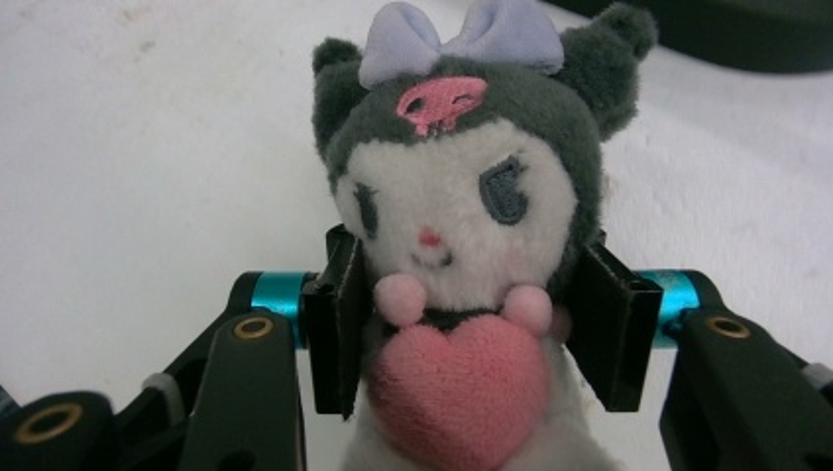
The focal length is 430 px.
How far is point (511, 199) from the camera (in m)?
0.07
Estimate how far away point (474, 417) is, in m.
0.07
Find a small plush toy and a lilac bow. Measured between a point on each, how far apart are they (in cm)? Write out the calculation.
Small plush toy: pixel (464, 122), depth ≈ 6.8 cm
Lilac bow: pixel (507, 34), depth ≈ 7.7 cm
Offset in the image plane ≈ 2.0 cm
Depth offset = 7.7 − 6.8 = 0.9 cm
Straight-line distance = √(offset in the image plane² + depth offset²) = √(2.0² + 0.9²) = 2.2 cm
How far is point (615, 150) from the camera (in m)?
0.19
